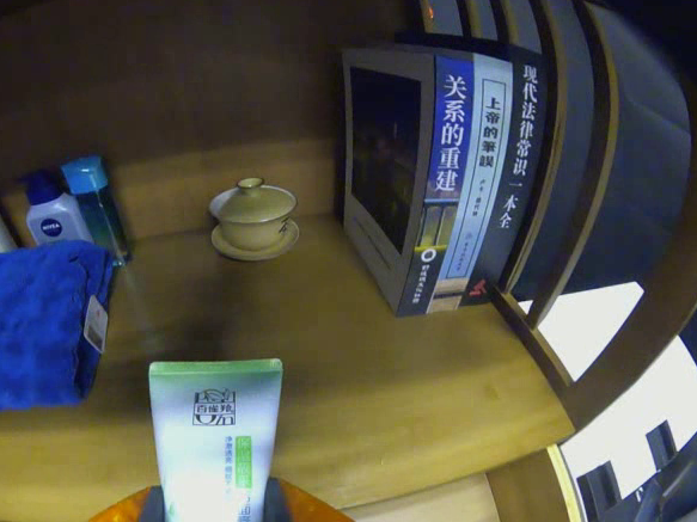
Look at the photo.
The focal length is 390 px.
- Which lies at the greater depth: the saucer located at (254,250) or the wooden countertop located at (371,393)? Answer in a sentence.
- Of the saucer located at (254,250) and the wooden countertop located at (371,393), the more remote from the camera is the saucer.
- how far away is the folded blue towel located at (20,327) from the camera in this shot
In inches, please. Answer in a sentence.
- The distance from the camera to the folded blue towel located at (20,327) comes out to 9.7 inches.
- Okay, point (110,483) versus point (288,56): which one's closer to the camera? Answer in a sentence.
- Between point (110,483) and point (288,56), the one closer to the camera is point (110,483).
- When you look at this photo, can you tell me which of the two, point (207,352) or point (129,127), is positioned farther away from the camera that took it? Answer in a sentence.
- Depth comparison of point (207,352) and point (129,127): the farther is point (129,127).
- How much is the distance from the saucer located at (254,250) to the folded blue towel located at (20,327) in inches? Answer in a sentence.
- The actual distance between the saucer located at (254,250) and the folded blue towel located at (20,327) is close to 10.5 inches.
- Work out which of point (288,495) and point (158,287) is closer to the camera. Answer in a sentence.
- The nearer to the camera, of point (288,495) and point (158,287), is point (288,495).
- Is distance camera to point (303,417) smaller than 5.7 inches?
- no
